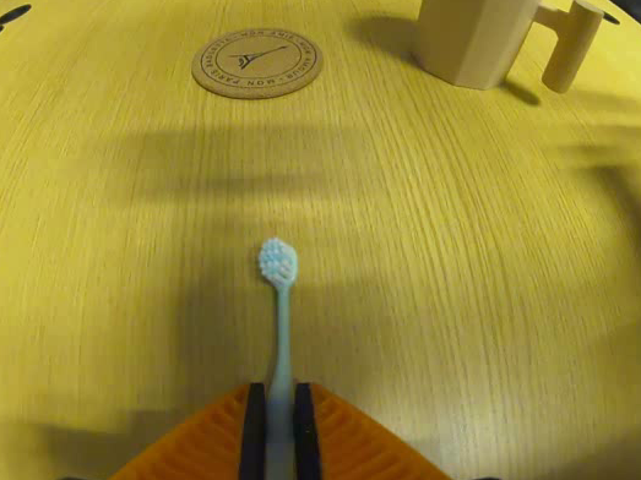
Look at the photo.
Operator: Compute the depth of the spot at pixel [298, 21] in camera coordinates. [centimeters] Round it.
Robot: Judging by eye, the spot at pixel [298, 21] is 29 cm from the camera.
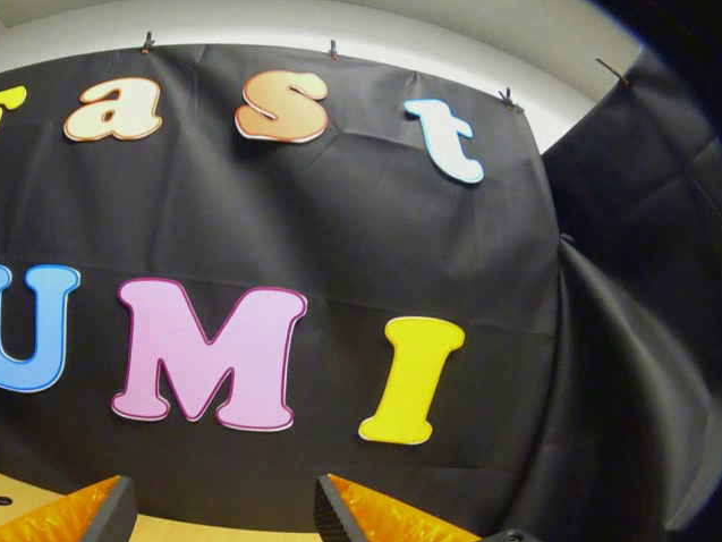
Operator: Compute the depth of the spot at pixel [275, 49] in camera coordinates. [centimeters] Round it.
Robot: Judging by eye, the spot at pixel [275, 49] is 75 cm from the camera.
